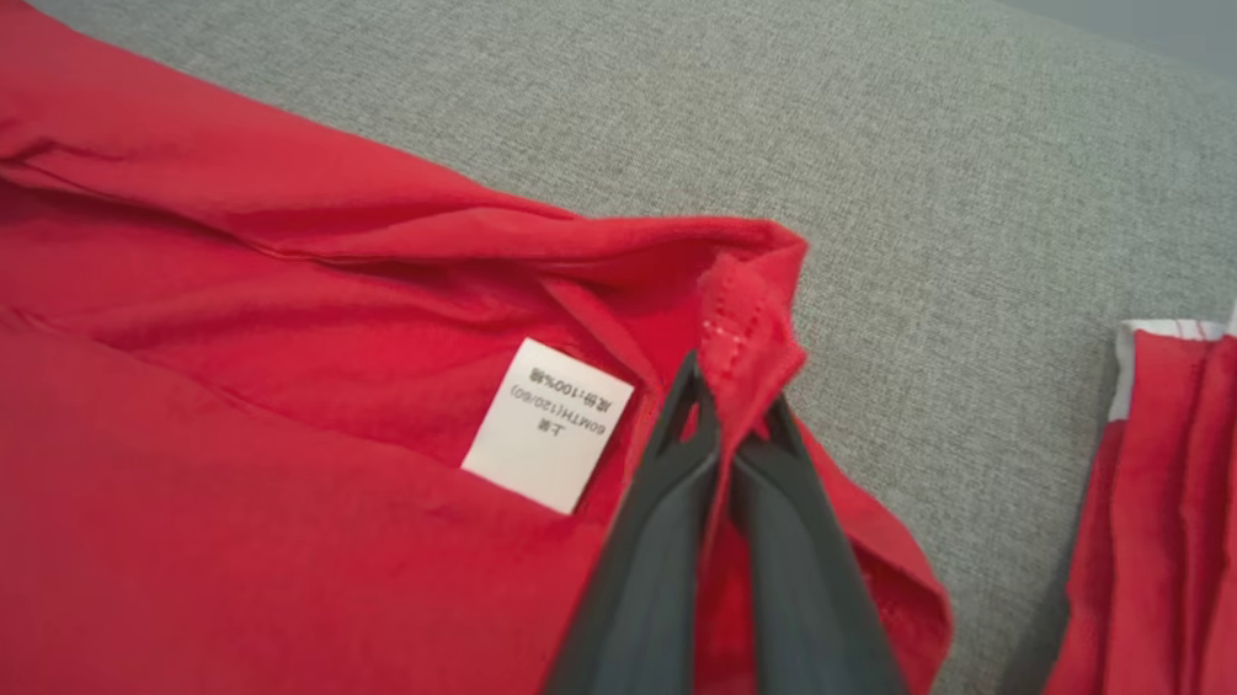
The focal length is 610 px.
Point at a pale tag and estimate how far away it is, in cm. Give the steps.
Pixel: (558, 406)
Edge pixels: (516, 491), (578, 362)
Apparent span = √((578 - 516)² + (491 - 362)²) = 143 px
Real span ≈ 3.0 cm
Distance from the camera = focal length × real span / apparent span = 610 × 3.0 / 143 = 12.8 cm
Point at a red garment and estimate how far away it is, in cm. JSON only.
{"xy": [235, 299], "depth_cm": 14.0}
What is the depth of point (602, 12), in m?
0.215
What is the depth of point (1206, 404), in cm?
12.5
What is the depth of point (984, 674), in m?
0.122
